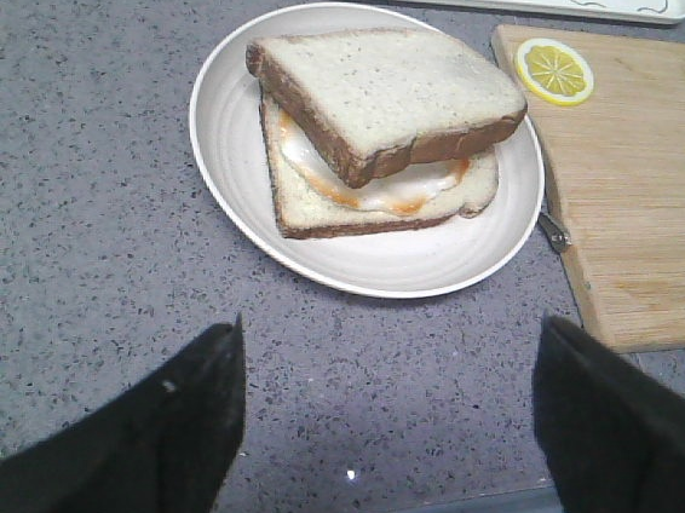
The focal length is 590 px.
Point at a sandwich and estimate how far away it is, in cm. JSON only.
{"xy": [383, 120], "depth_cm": 28.5}
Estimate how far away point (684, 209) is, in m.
0.38
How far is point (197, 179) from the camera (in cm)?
30.8
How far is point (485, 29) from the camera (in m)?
0.44
